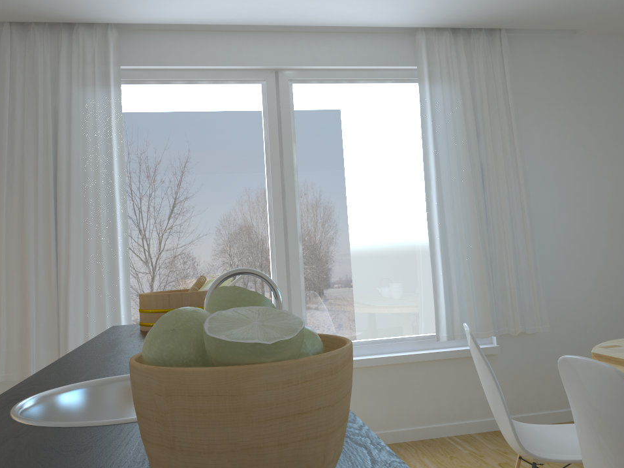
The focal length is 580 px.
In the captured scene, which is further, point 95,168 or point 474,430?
point 474,430

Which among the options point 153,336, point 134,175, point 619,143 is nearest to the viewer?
point 153,336

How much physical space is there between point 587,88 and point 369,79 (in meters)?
1.61

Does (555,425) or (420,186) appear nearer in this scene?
(555,425)

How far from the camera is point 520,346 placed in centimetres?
394

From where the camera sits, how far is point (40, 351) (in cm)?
330

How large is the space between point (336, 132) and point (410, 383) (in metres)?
1.72

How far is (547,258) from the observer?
4014mm

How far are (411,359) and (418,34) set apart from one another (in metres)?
2.18

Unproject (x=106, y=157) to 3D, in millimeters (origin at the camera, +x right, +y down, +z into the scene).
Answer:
(-1258, -467, 3504)

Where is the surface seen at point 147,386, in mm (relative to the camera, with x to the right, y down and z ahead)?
(-133, 123, 474)

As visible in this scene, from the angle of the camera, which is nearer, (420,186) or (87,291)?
(87,291)

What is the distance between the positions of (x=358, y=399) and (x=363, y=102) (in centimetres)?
196

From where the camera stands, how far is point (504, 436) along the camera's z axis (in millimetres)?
2090

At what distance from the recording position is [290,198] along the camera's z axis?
3773 millimetres

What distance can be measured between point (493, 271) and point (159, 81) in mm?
2514

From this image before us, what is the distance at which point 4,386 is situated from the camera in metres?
3.35

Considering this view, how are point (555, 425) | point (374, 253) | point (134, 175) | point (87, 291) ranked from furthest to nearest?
point (374, 253)
point (134, 175)
point (87, 291)
point (555, 425)

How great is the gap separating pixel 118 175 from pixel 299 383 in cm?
328

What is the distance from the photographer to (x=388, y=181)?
12.9 ft

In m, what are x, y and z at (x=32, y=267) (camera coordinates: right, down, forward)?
(-1.61, 0.19, 3.33)

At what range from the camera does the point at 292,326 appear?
1.59 ft

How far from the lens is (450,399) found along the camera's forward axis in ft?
12.6
